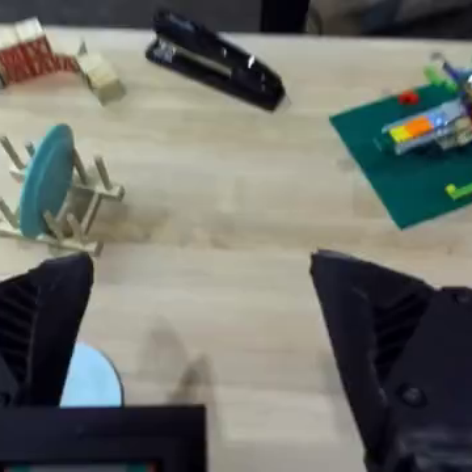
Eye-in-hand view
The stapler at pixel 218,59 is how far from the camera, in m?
Its depth is about 0.562m.

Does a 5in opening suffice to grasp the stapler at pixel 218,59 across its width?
yep

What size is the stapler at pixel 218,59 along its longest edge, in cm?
It comes to about 16.8cm.

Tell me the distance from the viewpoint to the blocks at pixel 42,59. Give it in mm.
Roughly 585mm.

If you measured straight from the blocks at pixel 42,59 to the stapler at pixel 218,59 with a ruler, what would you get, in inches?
Approximately 8.5in.

